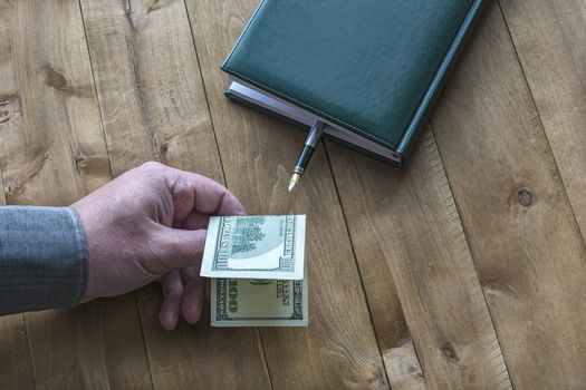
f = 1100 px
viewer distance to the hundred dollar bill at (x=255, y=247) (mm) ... 726
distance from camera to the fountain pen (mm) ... 769
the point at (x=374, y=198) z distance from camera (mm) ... 783
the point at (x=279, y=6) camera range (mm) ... 774
